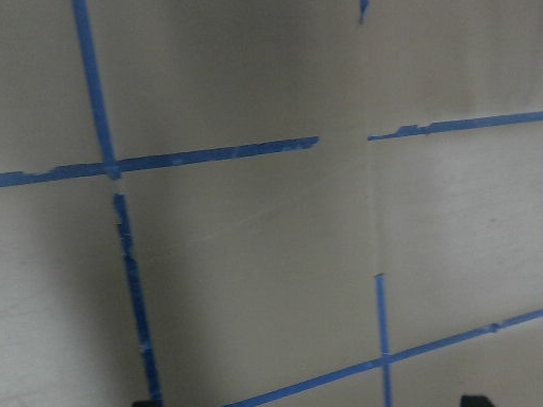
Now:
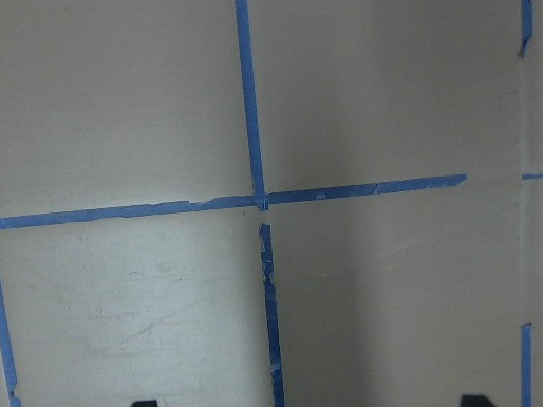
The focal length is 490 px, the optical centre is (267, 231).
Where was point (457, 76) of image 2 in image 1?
[305, 38]
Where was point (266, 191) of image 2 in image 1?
[117, 158]
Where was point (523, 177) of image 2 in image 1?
[368, 138]
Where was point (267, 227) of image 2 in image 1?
[122, 198]
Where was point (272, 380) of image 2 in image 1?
[143, 360]
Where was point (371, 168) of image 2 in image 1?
[228, 131]
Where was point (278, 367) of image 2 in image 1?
[148, 346]
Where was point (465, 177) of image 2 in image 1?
[317, 139]
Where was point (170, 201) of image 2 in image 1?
[4, 174]
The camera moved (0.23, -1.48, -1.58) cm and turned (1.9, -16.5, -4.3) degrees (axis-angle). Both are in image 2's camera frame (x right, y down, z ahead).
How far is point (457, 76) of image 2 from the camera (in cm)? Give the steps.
In image 1: (305, 38)
Lens distortion: small
Corrected for the turn = (305, 38) rotated by (-1.9, 16.5, 4.3) degrees = (468, 53)
Shift in y = 53 - 76 = -23 px
Pixels from centre = 53 - 231 = -178 px
Depth = (focal length * move down - pixels from centre * move ahead) / shift = (490 * (-1.48) - (-178) * (-1.58)) / (-23) = (-725.2 - 281.24) / (-23) = -1006.44 / (-23) = 43.8 cm
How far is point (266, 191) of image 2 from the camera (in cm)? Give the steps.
In image 1: (117, 158)
Lens distortion: small
Corrected for the turn = (117, 158) rotated by (-1.9, 16.5, 4.3) degrees = (268, 172)
Shift in y = 172 - 191 = -19 px
Pixels from centre = 172 - 231 = -59 px
Depth = (focal length * move down - pixels from centre * move ahead) / shift = (490 * (-1.48) - (-59) * (-1.58)) / (-19) = (-725.2 - 93.22) / (-19) = -818.42 / (-19) = 43.1 cm
